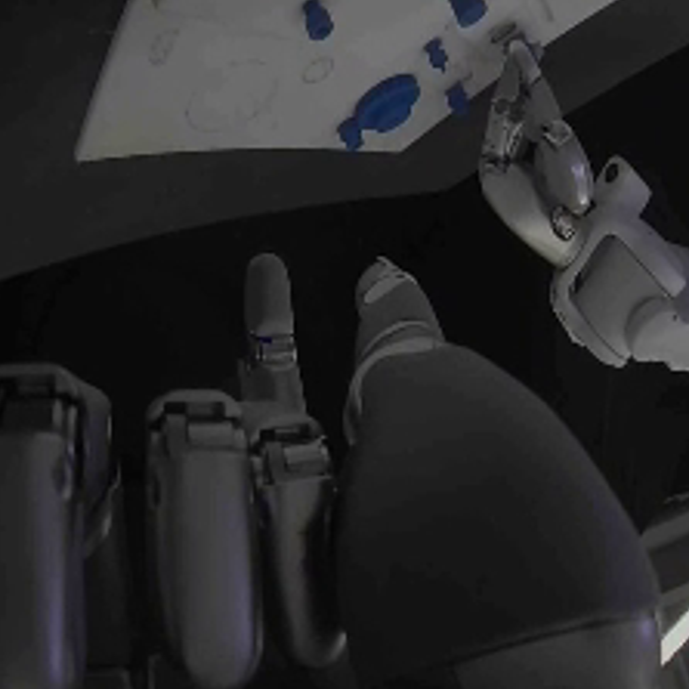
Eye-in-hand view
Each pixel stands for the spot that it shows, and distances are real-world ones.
- distance between the spot at (211, 156) and the spot at (125, 174): 7.1 centimetres
- depth at the spot at (125, 174): 26.5 centimetres
- depth reading for the spot at (217, 100): 24.0 centimetres
- the spot at (94, 112) camera distance: 18.8 centimetres
- lens-to-spot at (366, 69) distance: 28.7 centimetres
- the spot at (193, 177) z distance from camera: 32.1 centimetres
